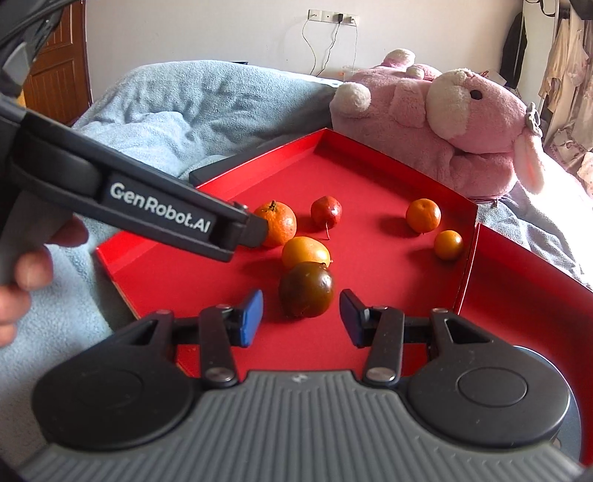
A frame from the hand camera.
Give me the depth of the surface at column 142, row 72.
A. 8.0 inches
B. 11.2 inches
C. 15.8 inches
C. 15.8 inches
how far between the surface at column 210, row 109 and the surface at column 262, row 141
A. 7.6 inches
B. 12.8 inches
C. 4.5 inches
C. 4.5 inches
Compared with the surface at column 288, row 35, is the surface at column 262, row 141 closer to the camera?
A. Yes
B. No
A. Yes
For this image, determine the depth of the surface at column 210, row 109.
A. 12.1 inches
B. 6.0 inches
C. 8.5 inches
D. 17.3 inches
D. 17.3 inches
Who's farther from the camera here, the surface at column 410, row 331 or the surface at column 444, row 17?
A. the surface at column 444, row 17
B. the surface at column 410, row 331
A. the surface at column 444, row 17
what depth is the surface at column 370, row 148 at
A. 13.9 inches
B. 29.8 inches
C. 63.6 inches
A. 13.9 inches
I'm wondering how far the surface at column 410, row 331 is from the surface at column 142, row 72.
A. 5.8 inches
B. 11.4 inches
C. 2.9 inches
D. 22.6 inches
D. 22.6 inches
